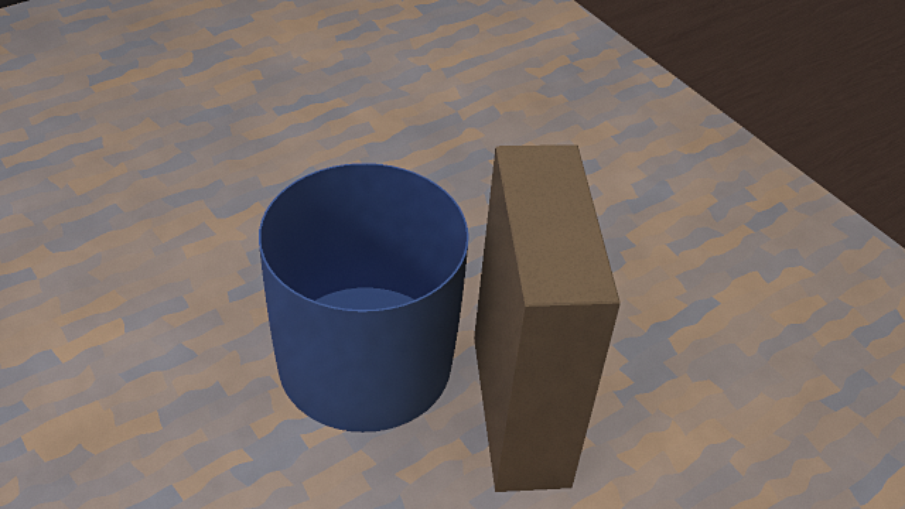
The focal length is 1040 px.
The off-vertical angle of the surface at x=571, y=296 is 88°.
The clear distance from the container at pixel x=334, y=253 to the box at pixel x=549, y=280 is 12 mm.
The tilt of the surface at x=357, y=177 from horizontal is 90°.
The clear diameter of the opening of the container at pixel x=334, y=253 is 101 mm.
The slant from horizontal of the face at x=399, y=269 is 87°.
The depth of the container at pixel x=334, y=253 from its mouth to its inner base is 95 mm.
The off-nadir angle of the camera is 44°.
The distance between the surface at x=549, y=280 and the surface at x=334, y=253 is 188 mm.
